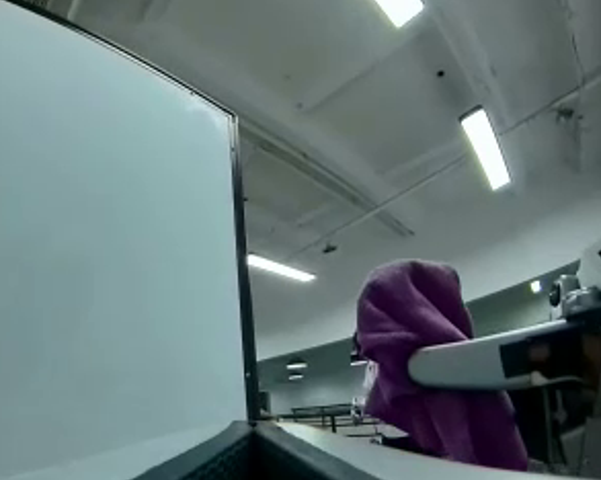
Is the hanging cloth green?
No, the cloth is purple.

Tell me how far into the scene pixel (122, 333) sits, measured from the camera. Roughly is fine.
25 cm

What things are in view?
Whiteboard-like panel, purple cloth, robot arm part, ceiling lights

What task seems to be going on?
Handling a cloth with a robot arm

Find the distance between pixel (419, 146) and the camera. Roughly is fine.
317 cm

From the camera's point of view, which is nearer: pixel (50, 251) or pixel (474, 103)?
Pixel (50, 251)

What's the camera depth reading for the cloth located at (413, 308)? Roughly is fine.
21 cm

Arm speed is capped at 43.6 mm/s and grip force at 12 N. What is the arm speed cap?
The arm speed is capped at 43.6 mm/s.

